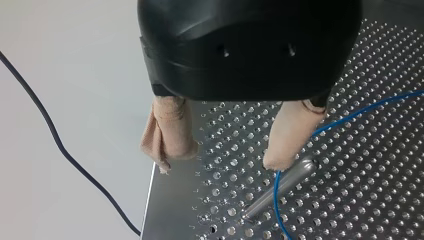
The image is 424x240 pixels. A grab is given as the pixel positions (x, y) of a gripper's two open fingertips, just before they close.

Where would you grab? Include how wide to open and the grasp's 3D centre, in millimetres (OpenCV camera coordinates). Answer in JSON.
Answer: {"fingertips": [[23, 106], [48, 93]], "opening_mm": 27, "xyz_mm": [-188, -31, 319]}

